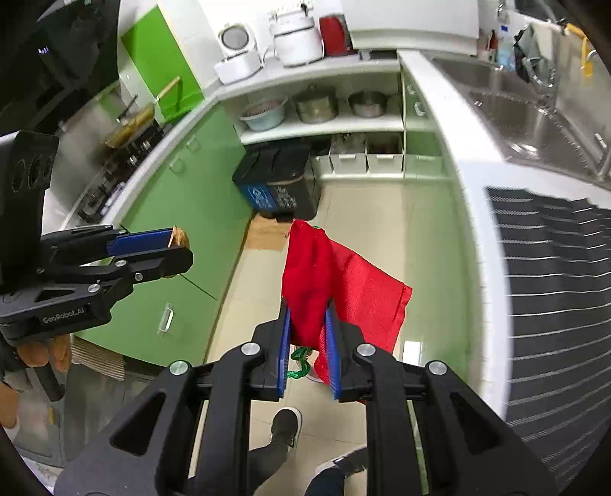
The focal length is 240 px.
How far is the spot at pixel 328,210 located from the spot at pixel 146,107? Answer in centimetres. 117 cm
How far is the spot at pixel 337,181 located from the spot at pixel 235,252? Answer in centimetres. 74 cm
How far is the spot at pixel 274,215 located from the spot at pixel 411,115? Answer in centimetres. 94 cm
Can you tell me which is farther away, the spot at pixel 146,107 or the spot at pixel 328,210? The spot at pixel 328,210
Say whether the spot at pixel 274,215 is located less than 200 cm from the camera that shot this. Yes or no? Yes
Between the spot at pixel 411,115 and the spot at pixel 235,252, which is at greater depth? The spot at pixel 235,252
